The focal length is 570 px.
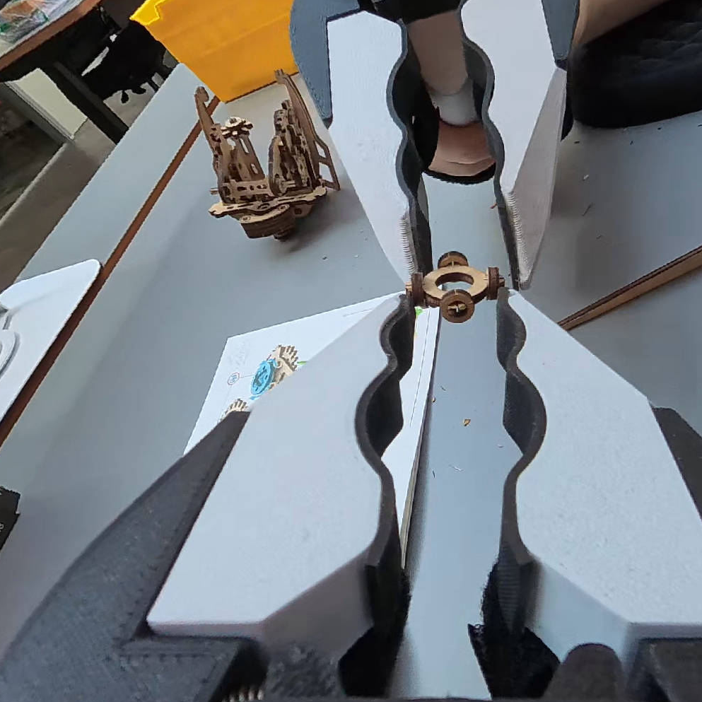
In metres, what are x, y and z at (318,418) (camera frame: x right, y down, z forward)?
(-0.004, 0.011, 0.096)

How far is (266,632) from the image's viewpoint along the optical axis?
0.218 ft

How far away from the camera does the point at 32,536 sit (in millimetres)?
350

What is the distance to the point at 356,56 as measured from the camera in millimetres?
182

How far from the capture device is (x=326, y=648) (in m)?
0.073

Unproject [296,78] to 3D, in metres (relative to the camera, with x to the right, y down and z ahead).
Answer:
(-0.045, -0.263, 0.566)

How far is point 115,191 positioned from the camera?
2.119 ft

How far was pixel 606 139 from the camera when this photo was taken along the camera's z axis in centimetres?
27.0

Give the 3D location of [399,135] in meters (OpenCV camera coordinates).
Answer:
(0.016, -0.064, 0.167)

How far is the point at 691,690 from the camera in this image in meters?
0.052

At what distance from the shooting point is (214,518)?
8.1cm

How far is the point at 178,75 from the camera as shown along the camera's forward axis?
79.8 centimetres
